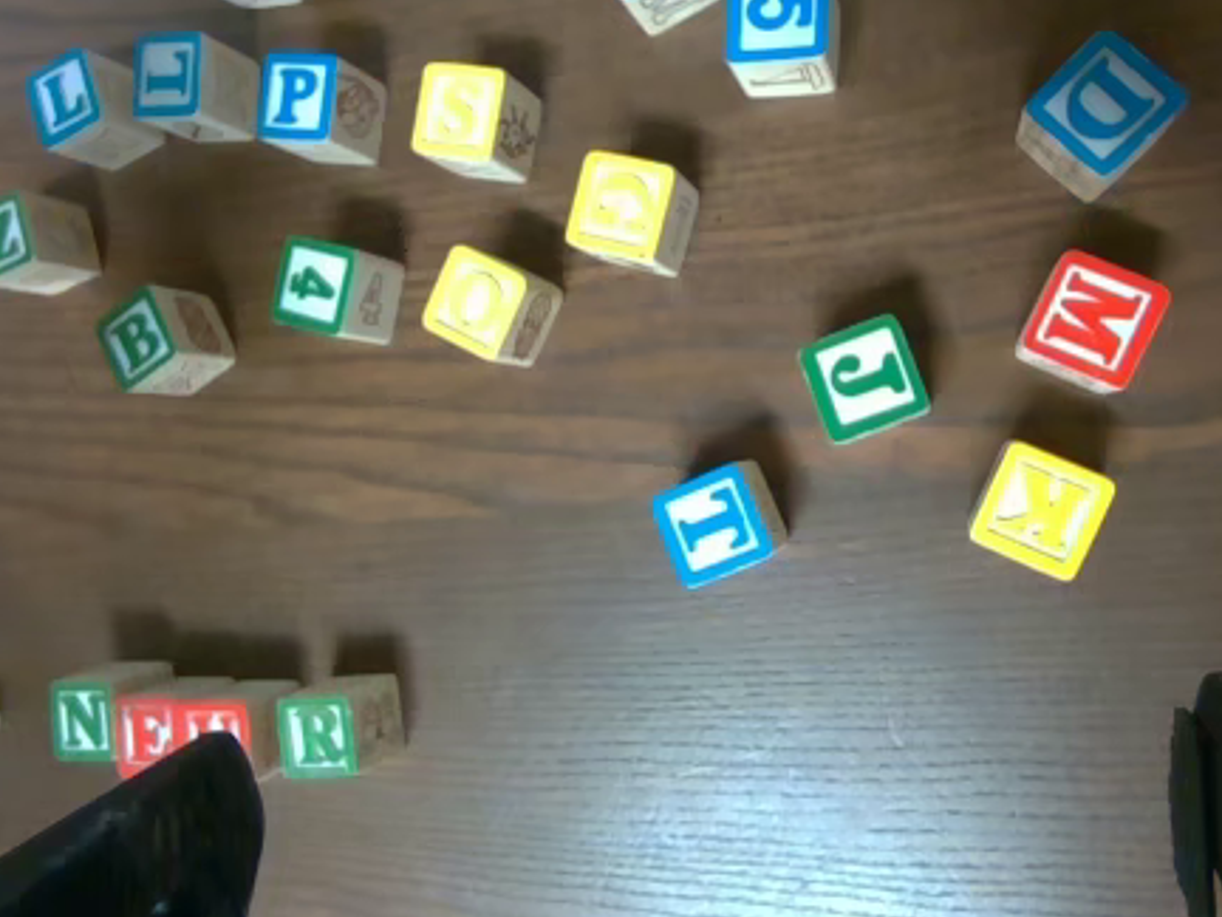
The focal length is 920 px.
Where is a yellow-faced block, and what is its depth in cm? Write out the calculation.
Position in the image: (1048, 496)
Edge pixels: (989, 486), (1095, 534)
Span in pixels = √((1095 − 989)² + (534 − 486)²) = 116 px
Physical span ≈ 3.0 cm
Distance = focal length × physical span / span in pixels = 920 × 3.0 / 116 = 23.8 cm
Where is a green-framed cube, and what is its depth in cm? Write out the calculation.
Position in the image: (858, 366)
Edge pixels: (816, 399), (914, 360)
Span in pixels = √((914 − 816)² + (399 − 360)²) = 105 px
Physical span ≈ 2.9 cm
Distance = focal length × physical span / span in pixels = 920 × 2.9 / 105 = 25.4 cm
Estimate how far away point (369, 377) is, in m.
0.342
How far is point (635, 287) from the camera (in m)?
0.313
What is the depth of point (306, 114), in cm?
31.3
